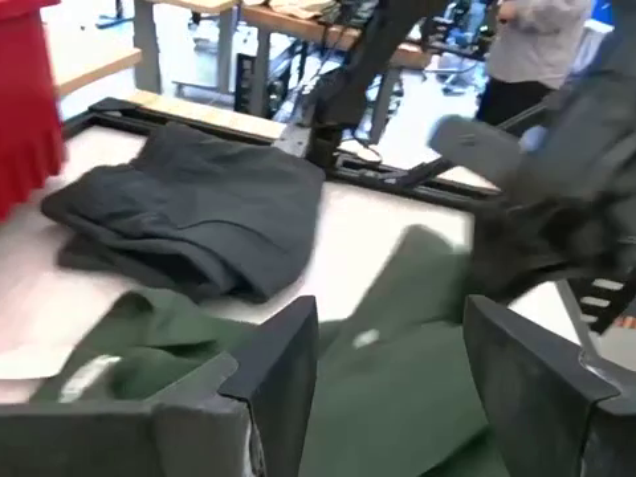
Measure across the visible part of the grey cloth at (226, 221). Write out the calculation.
Actual size ≈ 27.2 cm
Endpoints: (72, 183), (312, 243)
Size in pixels = sqrt((312 - 72)^2 + (243 - 183)^2) = 247 px
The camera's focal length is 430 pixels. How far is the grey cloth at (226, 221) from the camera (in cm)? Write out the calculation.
Distance = focal length * actual size / size in pixels = 430 * 27.2 / 247 = 47.4 cm
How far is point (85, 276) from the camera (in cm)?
43.6
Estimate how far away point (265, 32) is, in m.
1.792
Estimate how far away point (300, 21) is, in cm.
168.0
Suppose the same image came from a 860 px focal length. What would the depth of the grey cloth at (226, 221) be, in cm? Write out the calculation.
Distance = focal length * actual size / size in pixels = 860 * 27.2 / 247 = 94.7 cm
